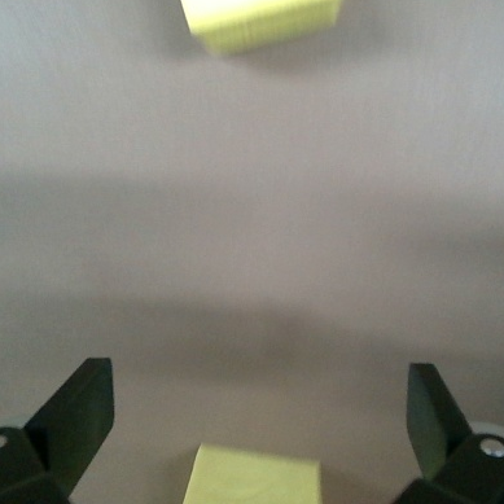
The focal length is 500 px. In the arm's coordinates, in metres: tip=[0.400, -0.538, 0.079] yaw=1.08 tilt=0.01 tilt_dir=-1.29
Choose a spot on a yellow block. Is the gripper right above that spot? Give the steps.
Yellow block: pixel (253, 477)
Going straight down, the gripper lands at: (274, 306)
Offset right in the image ≈ -0.011 m
Offset up in the image ≈ -0.083 m
Image right, in the arm's axes = (cos(yaw), sin(yaw)) = (cos(1.08), sin(1.08)) = (0.471, 0.882)
Image up, in the arm's axes = (-sin(yaw), cos(yaw)) = (-0.882, 0.471)
Move = offset right × image right + offset up × image up = -0.011 × (0.471, 0.882) + (-0.083) × (-0.882, 0.471) = (0.068, -0.049) m
Goal = tip + move = (0.400, -0.538) + (0.068, -0.049) = (0.468, -0.587) m
Length of the move = √(0.068² + (-0.049)²) = 0.084 m
Lined up (within 0.02 m)? 0.084 ≥ 0.02, so no
